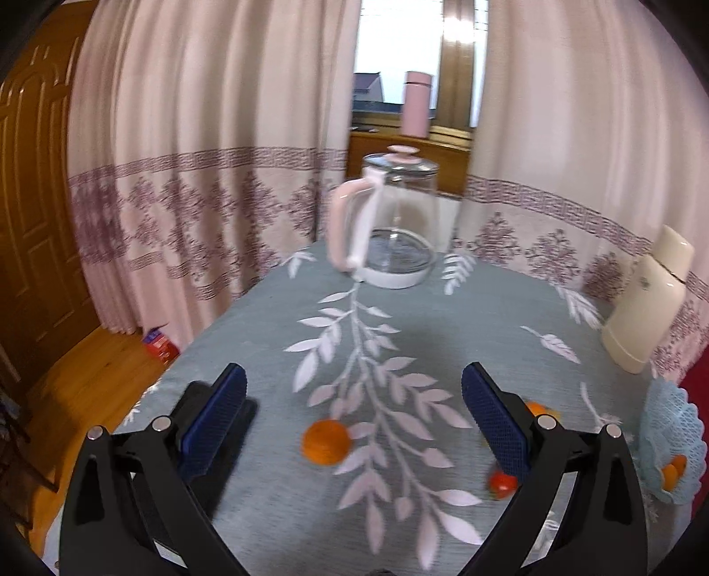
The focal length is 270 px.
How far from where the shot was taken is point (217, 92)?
485mm

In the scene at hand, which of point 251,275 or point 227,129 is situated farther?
point 251,275

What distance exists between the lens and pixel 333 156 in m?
0.550

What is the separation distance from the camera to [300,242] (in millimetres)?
629

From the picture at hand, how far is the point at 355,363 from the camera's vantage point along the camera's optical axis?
11.25 inches

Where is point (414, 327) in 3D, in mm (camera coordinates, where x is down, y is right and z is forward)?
(47, 80, 341)

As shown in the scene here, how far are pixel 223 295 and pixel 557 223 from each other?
3.074 feet

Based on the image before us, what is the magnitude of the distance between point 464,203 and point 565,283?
0.308 metres

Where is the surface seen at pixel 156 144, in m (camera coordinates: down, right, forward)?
(-0.466, -0.622, 0.610)

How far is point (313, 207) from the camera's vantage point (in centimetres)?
59.8

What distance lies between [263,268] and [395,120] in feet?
1.718

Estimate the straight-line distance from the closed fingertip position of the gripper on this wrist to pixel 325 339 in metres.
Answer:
0.182

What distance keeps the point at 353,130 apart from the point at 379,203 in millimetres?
342

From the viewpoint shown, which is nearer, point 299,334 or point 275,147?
point 299,334

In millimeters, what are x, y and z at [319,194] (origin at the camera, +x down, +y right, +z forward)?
(-221, -75, 597)

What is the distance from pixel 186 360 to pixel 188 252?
0.559 m

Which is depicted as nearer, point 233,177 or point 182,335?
point 233,177

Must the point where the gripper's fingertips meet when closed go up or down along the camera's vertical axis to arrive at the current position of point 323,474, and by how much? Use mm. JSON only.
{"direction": "down", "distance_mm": 114}

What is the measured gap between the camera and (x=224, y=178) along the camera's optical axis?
1.886 feet

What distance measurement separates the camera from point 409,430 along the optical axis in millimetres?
224

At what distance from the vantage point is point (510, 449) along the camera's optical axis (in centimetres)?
6.3

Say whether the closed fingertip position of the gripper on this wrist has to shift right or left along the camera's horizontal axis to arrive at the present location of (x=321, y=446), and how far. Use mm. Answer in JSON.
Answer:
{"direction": "left", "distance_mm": 23}

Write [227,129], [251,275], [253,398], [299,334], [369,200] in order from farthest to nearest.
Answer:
[251,275] → [227,129] → [369,200] → [299,334] → [253,398]

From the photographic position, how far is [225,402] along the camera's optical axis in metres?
0.084

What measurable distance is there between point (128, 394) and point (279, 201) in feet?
3.645

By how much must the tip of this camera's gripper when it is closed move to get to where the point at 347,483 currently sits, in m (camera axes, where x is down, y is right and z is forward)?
(0.120, -0.003, 0.049)

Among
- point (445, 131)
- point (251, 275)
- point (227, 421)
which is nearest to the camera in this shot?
point (227, 421)
